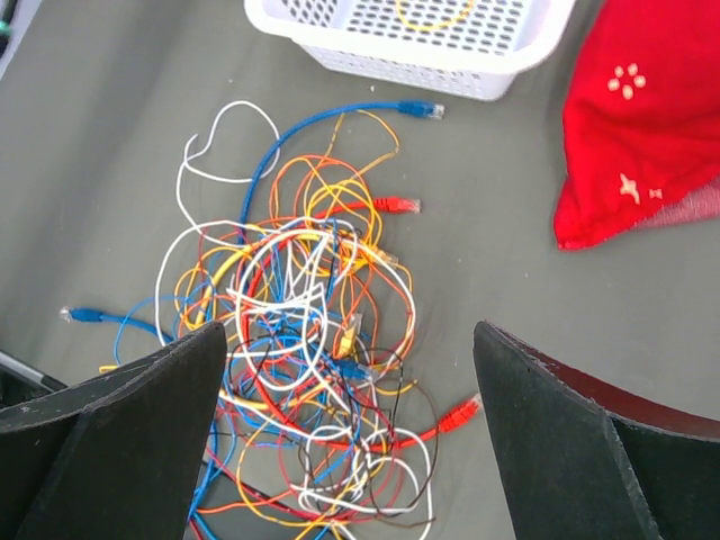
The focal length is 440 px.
Measured from the camera, the closer of pixel (165, 367) and the blue lead seen at (325, 114) is pixel (165, 367).
Measured from the camera, the closer of pixel (430, 128) and pixel (89, 214) is pixel (430, 128).
Measured from the camera, the closer of pixel (559, 142) and pixel (622, 393) is pixel (622, 393).
